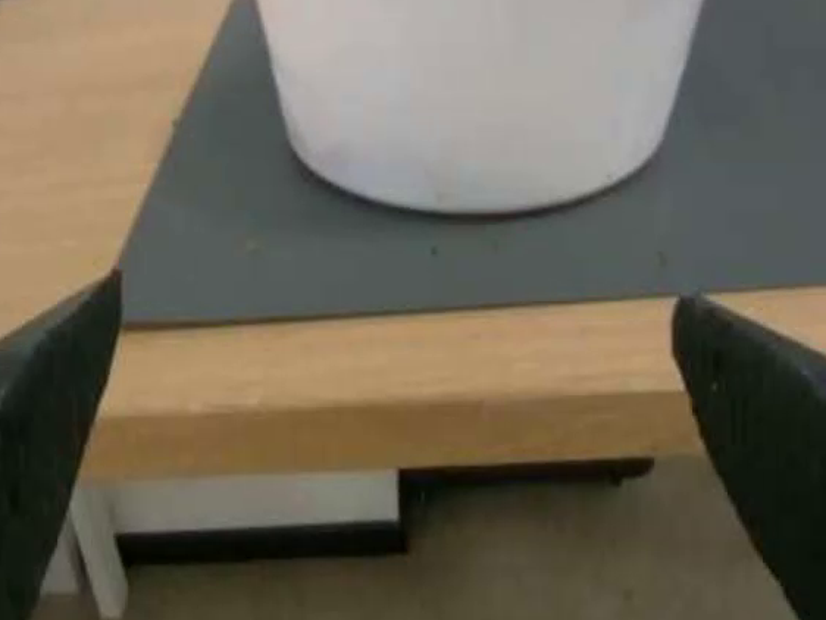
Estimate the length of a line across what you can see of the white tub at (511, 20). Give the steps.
Actual span ≈ 18.0 cm
Edge pixels: (267, 38), (699, 7)
Span in pixels = √((699 − 267)² + (38 − 7)²) = 433 px
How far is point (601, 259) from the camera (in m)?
0.281
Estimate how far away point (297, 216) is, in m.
0.322
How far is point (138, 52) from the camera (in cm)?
52.3
